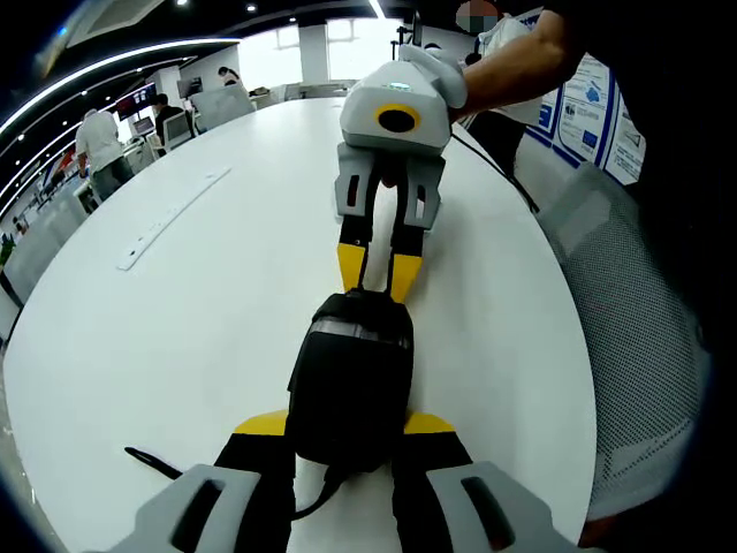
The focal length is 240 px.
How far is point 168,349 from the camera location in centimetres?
16.5

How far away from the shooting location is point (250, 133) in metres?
0.63

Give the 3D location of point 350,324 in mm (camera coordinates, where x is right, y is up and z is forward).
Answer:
(-1, -11, 83)

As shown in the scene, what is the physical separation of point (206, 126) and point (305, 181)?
1189 millimetres

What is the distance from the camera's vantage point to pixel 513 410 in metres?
0.14

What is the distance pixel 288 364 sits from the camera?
16.5 cm

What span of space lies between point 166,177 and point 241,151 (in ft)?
0.73

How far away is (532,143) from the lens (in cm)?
146.8

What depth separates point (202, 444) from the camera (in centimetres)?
12.1

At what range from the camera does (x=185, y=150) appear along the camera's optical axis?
0.62 metres

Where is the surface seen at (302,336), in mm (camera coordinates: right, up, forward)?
(-39, -34, 179)

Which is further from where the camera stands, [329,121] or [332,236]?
[329,121]

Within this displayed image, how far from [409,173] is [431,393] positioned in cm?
16.4

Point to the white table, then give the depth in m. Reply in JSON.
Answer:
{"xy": [174, 300], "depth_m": 0.199}

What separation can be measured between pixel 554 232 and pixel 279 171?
48.3 centimetres

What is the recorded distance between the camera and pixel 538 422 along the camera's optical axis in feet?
0.42

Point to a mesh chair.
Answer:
(645, 311)

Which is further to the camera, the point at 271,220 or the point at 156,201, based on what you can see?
the point at 156,201
